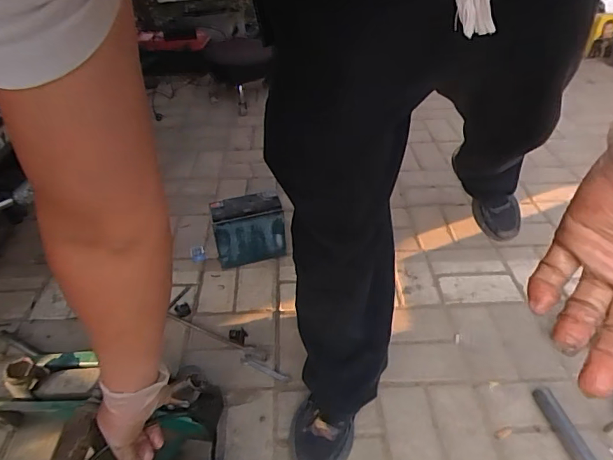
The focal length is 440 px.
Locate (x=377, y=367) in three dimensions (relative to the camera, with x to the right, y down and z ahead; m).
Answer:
(0.114, 0.222, 0.717)

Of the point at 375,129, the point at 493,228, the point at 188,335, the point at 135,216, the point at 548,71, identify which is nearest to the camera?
the point at 135,216

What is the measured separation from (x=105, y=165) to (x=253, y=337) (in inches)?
28.49

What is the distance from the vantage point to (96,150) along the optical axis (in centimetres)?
26.6

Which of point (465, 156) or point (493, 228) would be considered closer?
point (465, 156)

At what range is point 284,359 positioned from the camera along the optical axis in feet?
3.008

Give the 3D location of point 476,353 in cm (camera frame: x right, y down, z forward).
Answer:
(35.6, 26.0, 93.4)

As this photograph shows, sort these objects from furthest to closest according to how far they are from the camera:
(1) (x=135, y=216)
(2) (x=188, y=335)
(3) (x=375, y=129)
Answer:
(2) (x=188, y=335) > (3) (x=375, y=129) > (1) (x=135, y=216)

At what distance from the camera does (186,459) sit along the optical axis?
755mm

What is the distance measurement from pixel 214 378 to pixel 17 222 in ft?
2.308

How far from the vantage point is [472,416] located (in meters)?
0.827

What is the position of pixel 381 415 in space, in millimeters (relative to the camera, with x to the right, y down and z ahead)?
(139, 345, 825)

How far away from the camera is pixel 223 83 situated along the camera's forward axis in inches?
76.77

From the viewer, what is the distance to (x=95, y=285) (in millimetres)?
341

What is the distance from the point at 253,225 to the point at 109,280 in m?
0.720

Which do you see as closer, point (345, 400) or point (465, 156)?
point (345, 400)

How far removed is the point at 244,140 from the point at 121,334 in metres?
1.227

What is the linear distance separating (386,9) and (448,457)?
720 millimetres

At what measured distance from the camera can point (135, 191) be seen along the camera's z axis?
306mm

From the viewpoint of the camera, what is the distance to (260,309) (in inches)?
39.69

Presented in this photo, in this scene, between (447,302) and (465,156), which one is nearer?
(465,156)

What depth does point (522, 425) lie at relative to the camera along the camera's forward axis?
0.816 m

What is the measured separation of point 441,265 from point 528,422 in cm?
40.7
